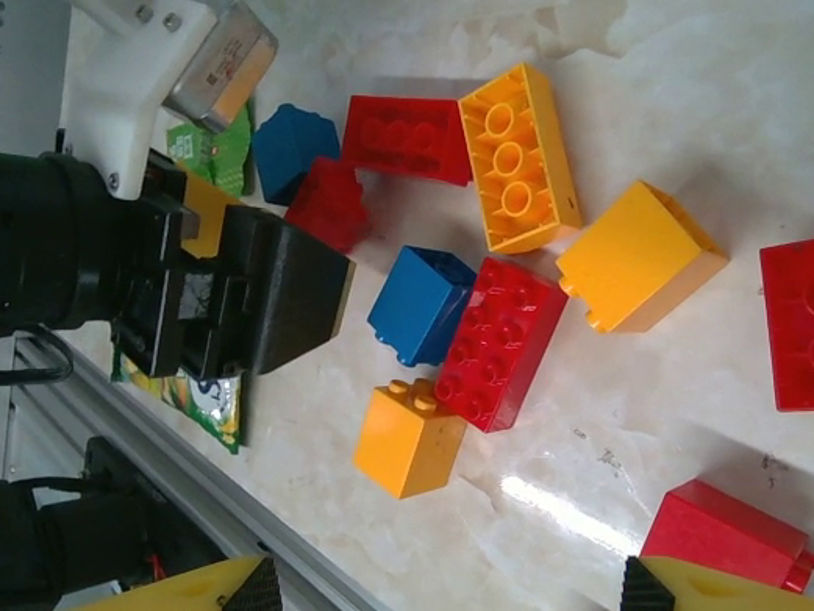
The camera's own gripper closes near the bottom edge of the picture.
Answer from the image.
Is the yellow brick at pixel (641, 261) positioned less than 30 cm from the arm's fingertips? yes
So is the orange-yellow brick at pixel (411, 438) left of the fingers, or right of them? left
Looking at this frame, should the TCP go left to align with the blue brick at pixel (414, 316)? yes
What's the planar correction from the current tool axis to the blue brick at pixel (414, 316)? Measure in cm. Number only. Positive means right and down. [-1.4, 2.2]
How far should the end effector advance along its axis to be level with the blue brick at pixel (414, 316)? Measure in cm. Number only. 16.3
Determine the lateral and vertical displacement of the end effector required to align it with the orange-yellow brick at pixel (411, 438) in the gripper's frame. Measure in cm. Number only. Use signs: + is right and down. [-1.5, 6.8]
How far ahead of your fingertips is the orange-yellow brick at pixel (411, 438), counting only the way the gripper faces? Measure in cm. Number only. 14.4
